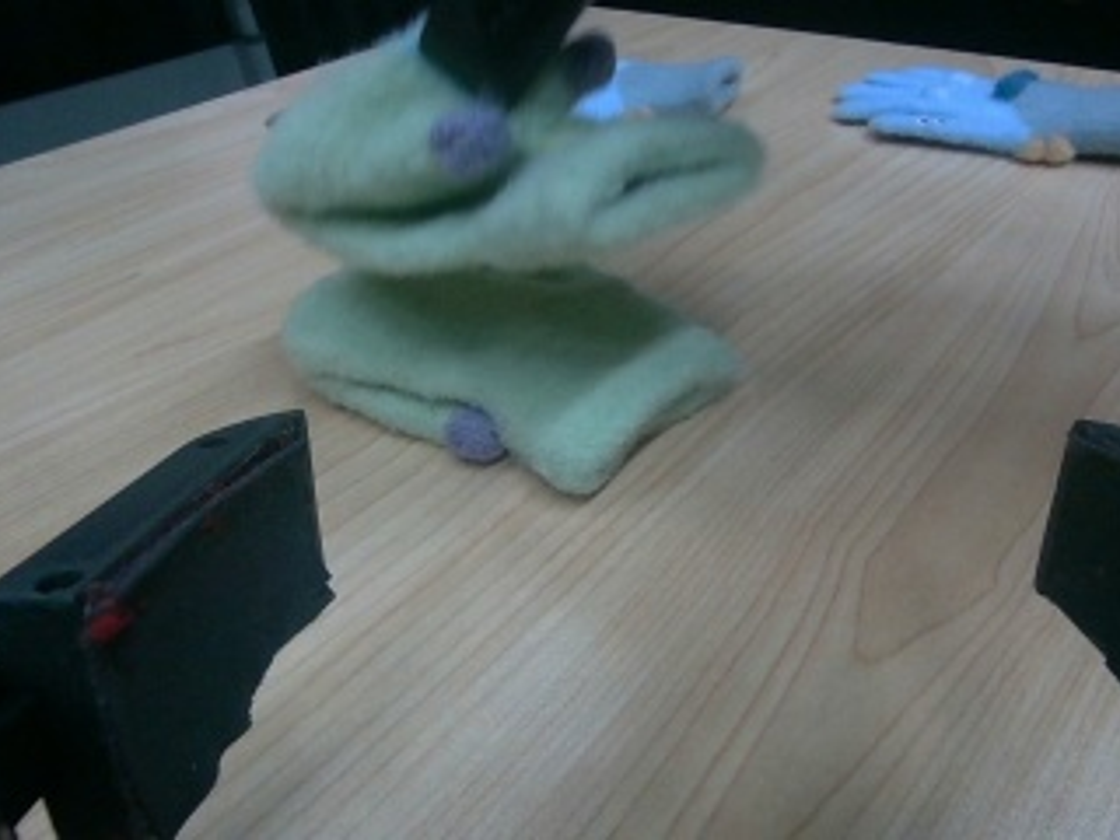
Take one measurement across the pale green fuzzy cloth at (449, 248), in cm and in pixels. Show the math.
Real span ≈ 10.7 cm
Edge pixels: (260, 193), (686, 318)
Apparent span = √((686 - 260)² + (318 - 193)²) = 444 px
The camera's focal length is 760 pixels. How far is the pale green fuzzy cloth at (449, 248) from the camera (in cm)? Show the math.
Distance = focal length × real span / apparent span = 760 × 10.7 / 444 = 18.3 cm
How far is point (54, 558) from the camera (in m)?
0.061
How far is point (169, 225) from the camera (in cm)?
31.4
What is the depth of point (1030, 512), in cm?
16.3
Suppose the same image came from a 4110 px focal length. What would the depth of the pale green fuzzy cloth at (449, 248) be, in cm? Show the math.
Distance = focal length × real span / apparent span = 4110 × 10.7 / 444 = 99.0 cm
